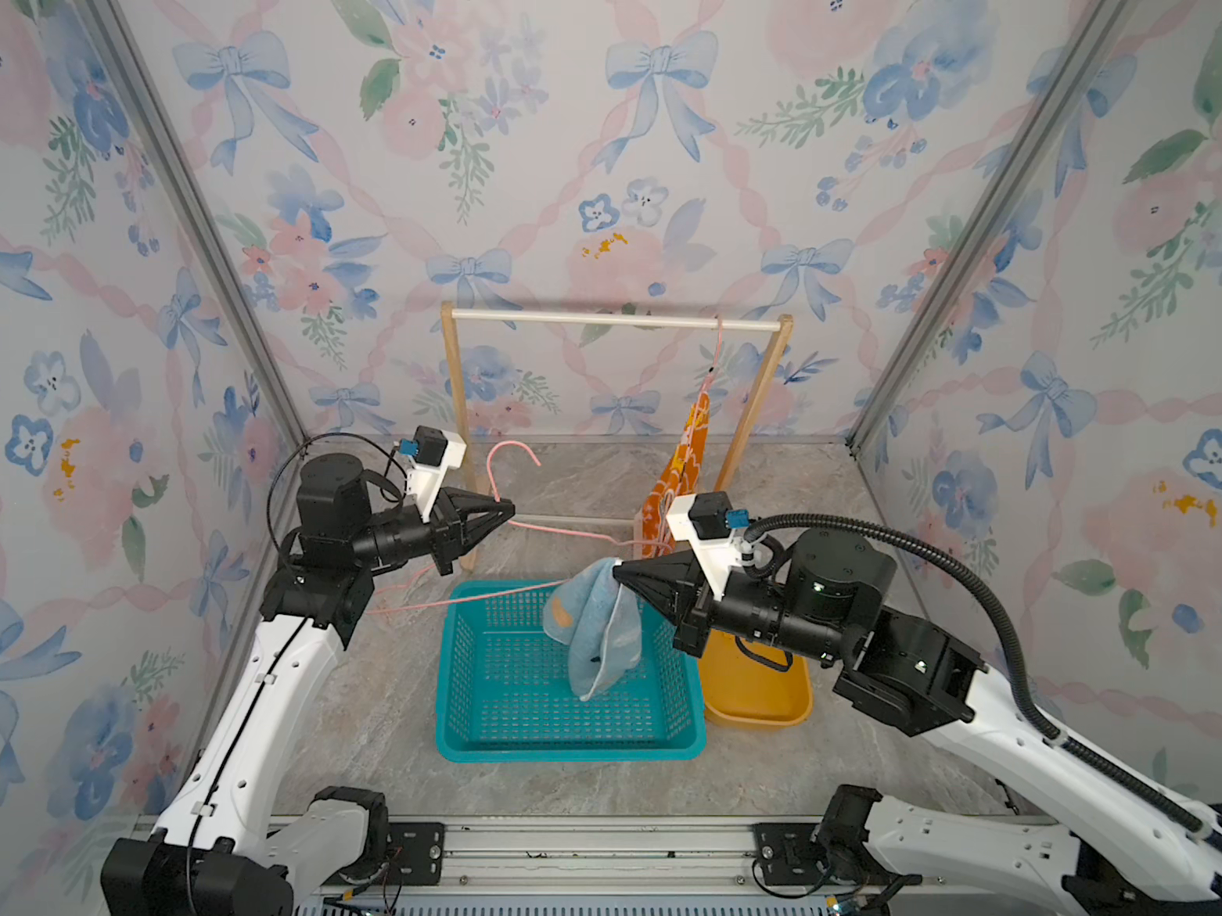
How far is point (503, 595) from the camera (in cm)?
76.2
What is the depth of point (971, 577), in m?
0.373
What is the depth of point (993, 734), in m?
0.425
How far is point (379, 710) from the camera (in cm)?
87.7
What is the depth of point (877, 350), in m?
1.100
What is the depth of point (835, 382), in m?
1.159
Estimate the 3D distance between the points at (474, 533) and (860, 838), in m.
0.537
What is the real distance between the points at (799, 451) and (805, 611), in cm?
84.6
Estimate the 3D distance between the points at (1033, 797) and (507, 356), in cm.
94.5
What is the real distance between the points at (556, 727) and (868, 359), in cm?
88.9
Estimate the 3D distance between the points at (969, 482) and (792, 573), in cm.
70.8
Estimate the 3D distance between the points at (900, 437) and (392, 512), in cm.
102.3
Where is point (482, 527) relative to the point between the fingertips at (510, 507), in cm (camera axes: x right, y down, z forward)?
-3.1, 2.3, -1.3
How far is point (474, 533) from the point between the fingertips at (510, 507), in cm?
5.1
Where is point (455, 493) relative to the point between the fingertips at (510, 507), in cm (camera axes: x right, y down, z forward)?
-5.8, -1.6, -2.8
